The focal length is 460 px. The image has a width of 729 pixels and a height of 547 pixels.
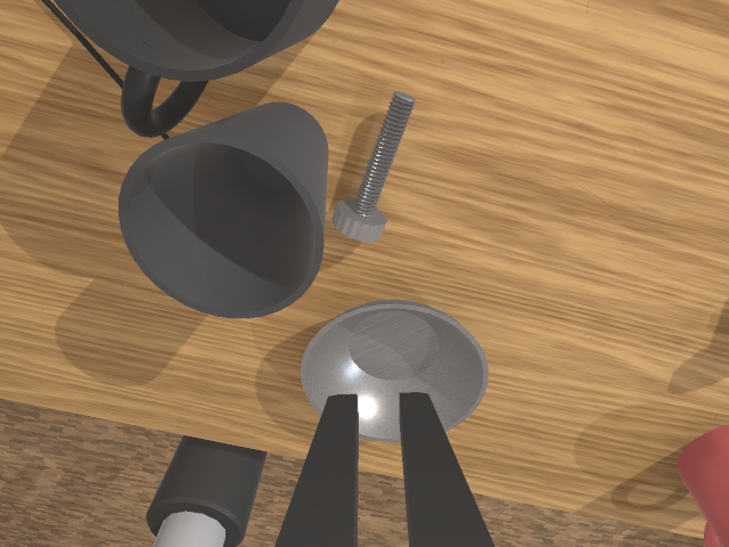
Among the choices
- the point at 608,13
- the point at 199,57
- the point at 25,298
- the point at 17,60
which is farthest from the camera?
the point at 25,298

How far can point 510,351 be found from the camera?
31.2cm

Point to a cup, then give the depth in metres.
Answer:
(231,211), 0.221 metres

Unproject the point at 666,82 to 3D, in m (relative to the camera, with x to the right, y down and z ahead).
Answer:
(0.146, -0.092, 0.220)

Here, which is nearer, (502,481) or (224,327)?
(224,327)

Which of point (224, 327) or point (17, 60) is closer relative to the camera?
point (17, 60)

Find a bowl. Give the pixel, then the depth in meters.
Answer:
(395,364), 0.317 meters

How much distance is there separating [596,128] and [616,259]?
8.2 cm

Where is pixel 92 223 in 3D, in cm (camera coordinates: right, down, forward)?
(-16.5, -3.0, 27.6)

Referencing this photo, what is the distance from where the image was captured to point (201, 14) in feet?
0.67

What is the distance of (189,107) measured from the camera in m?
0.20

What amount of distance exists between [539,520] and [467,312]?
1500 mm

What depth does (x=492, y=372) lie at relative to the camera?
32.2 centimetres

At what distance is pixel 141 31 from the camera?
0.15 m

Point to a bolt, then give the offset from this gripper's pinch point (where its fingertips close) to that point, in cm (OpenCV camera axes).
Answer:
[362,211], offset (-0.4, -6.5, 13.4)

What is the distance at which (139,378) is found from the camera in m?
0.34

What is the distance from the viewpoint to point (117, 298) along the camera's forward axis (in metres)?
0.30

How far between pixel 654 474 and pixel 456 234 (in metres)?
0.28

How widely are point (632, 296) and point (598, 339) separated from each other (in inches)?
1.43

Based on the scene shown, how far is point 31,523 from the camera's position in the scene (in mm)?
1646
